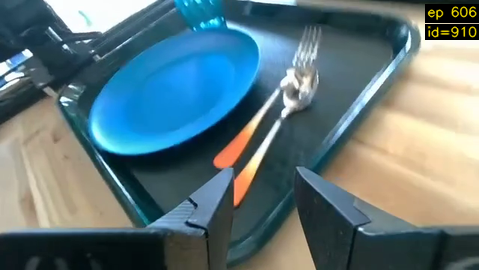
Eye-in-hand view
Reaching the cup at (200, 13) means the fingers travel 84 millimeters to the left, 105 millimeters up and 360 millimeters forward.
